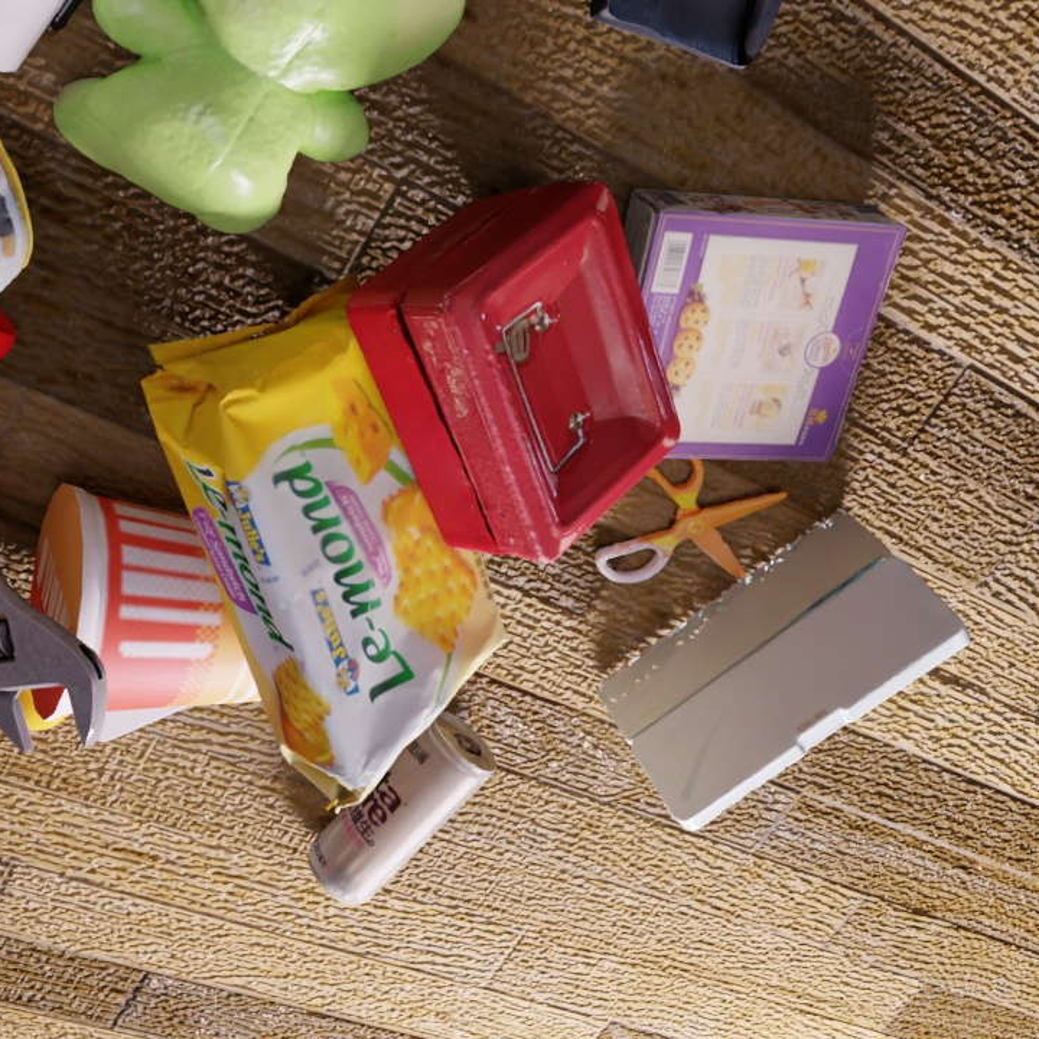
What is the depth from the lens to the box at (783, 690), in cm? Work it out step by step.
Edge pixels: (635, 759), (913, 568)
Physical span across the view ≈ 20.4 cm
Apparent span = sqrt((913 - 635)^2 + (759 - 568)^2) = 337 px
Focal length ≈ 1320 px
Distance from the camera = focal length * physical span / apparent span = 1320 * 20.4 / 337 = 79.9 cm
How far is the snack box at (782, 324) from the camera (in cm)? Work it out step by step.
Edge pixels: (625, 234), (905, 234)
Physical span across the view ≈ 15.7 cm
Apparent span = 905 - 625 = 280 px
Distance from the camera = focal length * physical span / apparent span = 1320 * 15.7 / 280 = 74.0 cm
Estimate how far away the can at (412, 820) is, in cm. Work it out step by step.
Edge pixels: (322, 887), (477, 734)
Physical span across the view ≈ 14.2 cm
Apparent span = sqrt((477 - 322)^2 + (887 - 734)^2) = 218 px
Distance from the camera = focal length * physical span / apparent span = 1320 * 14.2 / 218 = 86.0 cm
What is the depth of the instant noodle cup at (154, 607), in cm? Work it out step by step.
Edge pixels: (137, 504), (137, 725)
Physical span across the view ≈ 12.1 cm
Apparent span = 725 - 504 = 221 px
Distance from the camera = focal length * physical span / apparent span = 1320 * 12.1 / 221 = 72.3 cm
